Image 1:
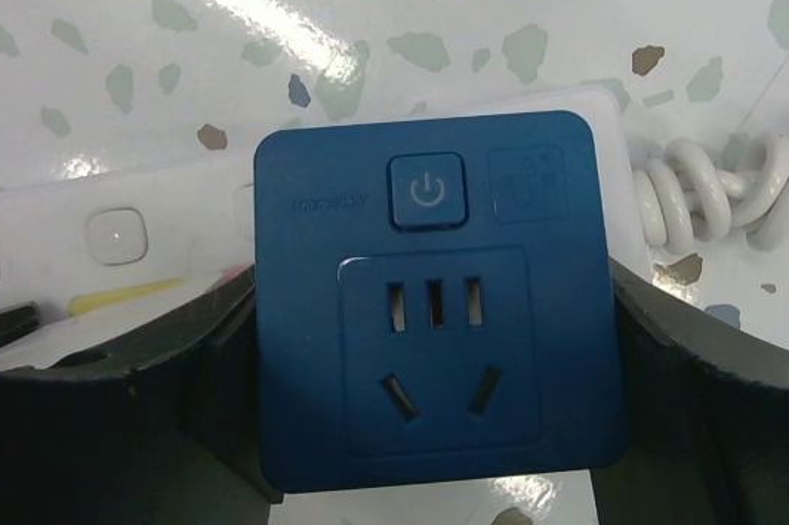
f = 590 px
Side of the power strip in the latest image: left.
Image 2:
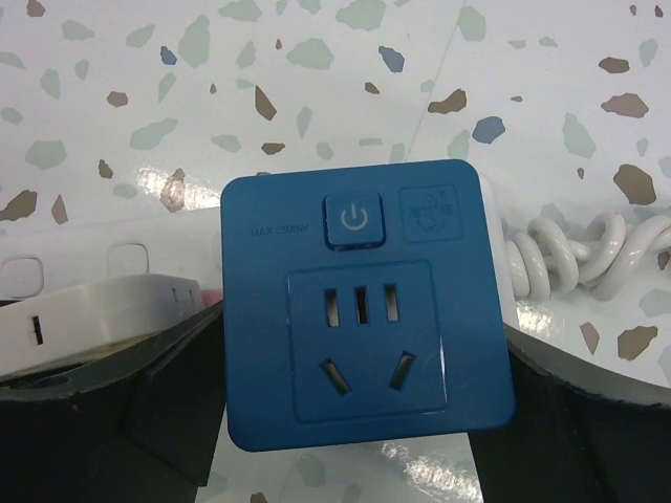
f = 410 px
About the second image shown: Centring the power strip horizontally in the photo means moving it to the right.
